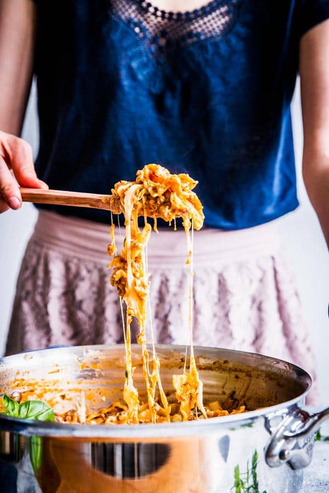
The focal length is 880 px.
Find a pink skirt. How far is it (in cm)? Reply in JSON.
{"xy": [221, 290], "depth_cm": 106.8}
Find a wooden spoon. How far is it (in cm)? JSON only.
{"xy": [63, 198], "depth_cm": 82.4}
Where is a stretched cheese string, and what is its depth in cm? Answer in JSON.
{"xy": [137, 282], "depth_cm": 83.2}
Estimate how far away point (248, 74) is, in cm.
105.0
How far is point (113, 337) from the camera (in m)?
1.068
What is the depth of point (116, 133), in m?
1.037
